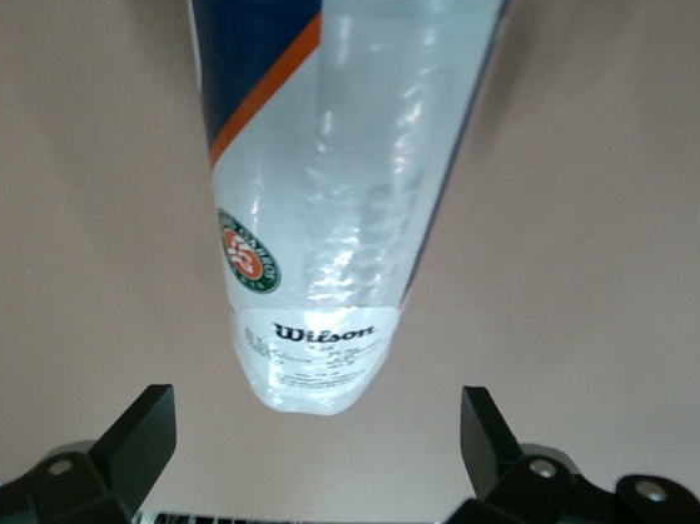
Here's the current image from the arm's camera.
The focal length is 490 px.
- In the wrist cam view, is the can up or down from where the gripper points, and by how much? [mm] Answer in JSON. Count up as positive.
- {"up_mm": 103}
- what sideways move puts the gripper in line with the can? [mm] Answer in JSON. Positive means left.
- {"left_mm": -10}
